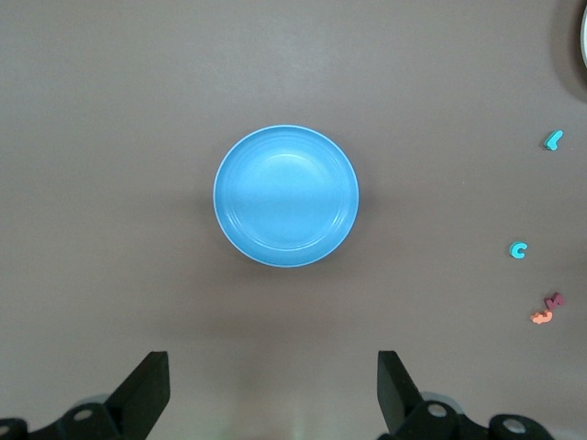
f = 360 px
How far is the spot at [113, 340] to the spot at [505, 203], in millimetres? It comes to 640 millimetres.
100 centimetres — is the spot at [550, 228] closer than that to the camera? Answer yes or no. Yes
